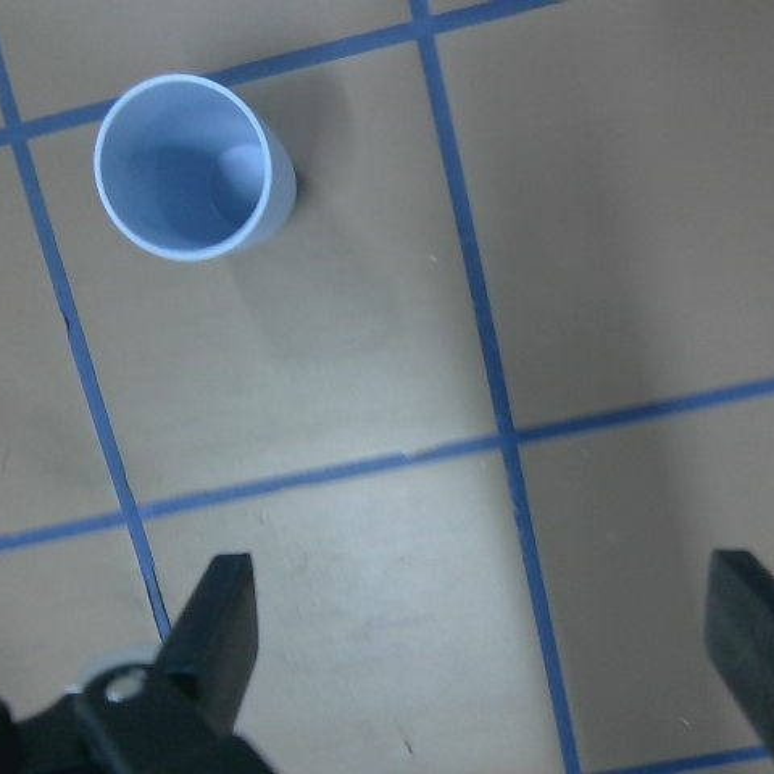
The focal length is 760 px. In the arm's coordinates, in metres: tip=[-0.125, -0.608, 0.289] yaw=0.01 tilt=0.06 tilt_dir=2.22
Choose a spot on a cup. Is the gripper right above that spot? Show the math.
Cup: at (192, 173)
Going straight down, the gripper lands at: (475, 373)
Error right in the picture ≈ -0.156 m
Error up in the picture ≈ 0.118 m
Picture right, in the arm's axes = (cos(yaw), sin(yaw)) = (cos(0.01), sin(0.01)) = (1.000, 0.010)
Picture up, in the arm's axes = (-sin(yaw), cos(yaw)) = (-0.010, 1.000)
Move = error right × picture right + error up × picture up = -0.156 × (1.000, 0.010) + 0.118 × (-0.010, 1.000) = (-0.157, 0.116) m
New position = tip + move = (-0.125, -0.608) + (-0.157, 0.116) = (-0.282, -0.492) m
Length of the move = √((-0.157)² + 0.116²) = 0.195 m
Lined up (within 0.02 m)? 0.195 ≥ 0.02, so no
